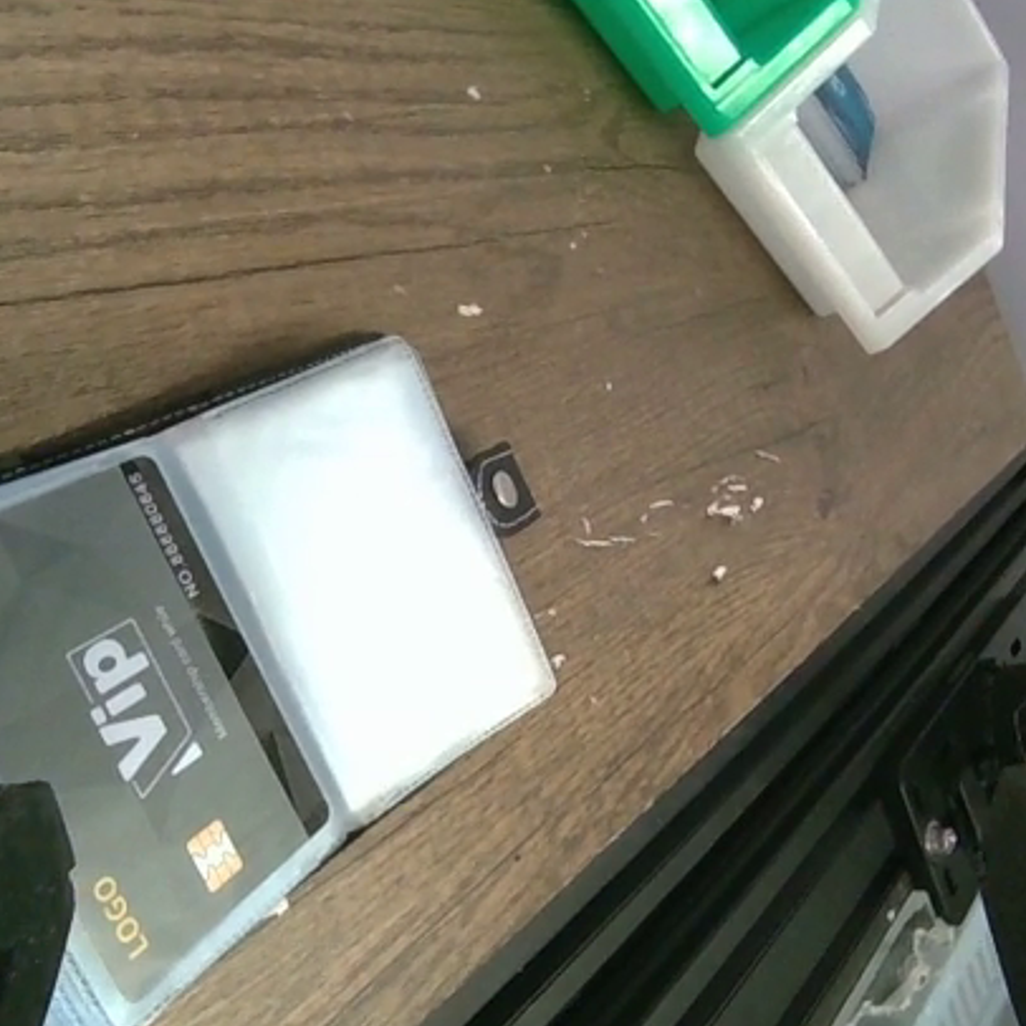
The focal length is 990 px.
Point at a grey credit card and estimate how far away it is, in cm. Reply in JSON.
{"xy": [74, 620], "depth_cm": 17.9}
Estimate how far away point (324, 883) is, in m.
0.215
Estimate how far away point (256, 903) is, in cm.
19.1
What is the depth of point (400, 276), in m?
0.275
